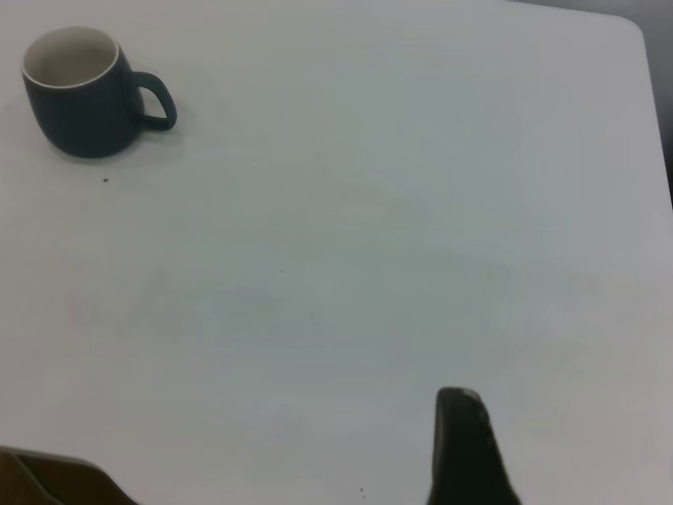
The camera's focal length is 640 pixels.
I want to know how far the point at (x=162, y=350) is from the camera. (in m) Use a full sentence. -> The depth of the point at (x=162, y=350) is 0.493 meters.
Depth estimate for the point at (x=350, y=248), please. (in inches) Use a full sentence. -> From where the picture was taken, the point at (x=350, y=248) is about 21.5 inches away.
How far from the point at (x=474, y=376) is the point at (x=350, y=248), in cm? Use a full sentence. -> The actual distance between the point at (x=350, y=248) and the point at (x=474, y=376) is close to 14.7 centimeters.
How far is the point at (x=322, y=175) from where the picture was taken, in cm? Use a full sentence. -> The estimated depth of the point at (x=322, y=175) from the camera is 58.8 centimeters.
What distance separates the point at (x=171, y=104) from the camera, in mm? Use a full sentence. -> In camera coordinates, the point at (x=171, y=104) has a depth of 593 millimeters.
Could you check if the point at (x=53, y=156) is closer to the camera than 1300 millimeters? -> yes
